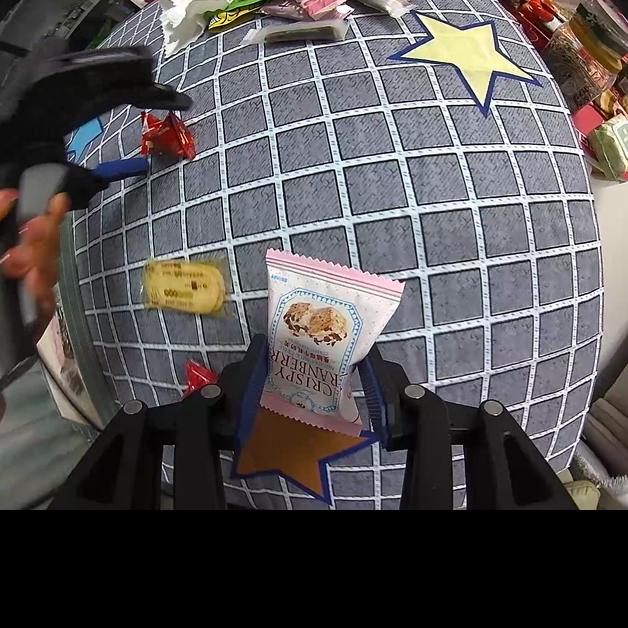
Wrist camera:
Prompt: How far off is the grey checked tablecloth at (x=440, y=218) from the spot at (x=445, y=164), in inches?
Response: 1.3 inches.

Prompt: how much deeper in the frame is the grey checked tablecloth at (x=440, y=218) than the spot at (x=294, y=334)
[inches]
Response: 1.2 inches.

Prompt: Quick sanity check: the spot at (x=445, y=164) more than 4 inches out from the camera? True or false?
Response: True.

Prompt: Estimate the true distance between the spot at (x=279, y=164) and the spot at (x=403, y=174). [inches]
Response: 2.9 inches.

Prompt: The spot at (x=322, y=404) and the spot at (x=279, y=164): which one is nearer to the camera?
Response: The spot at (x=322, y=404).

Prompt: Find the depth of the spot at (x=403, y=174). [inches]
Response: 5.5 inches.

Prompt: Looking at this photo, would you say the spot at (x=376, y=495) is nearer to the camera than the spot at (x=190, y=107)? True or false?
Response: True.

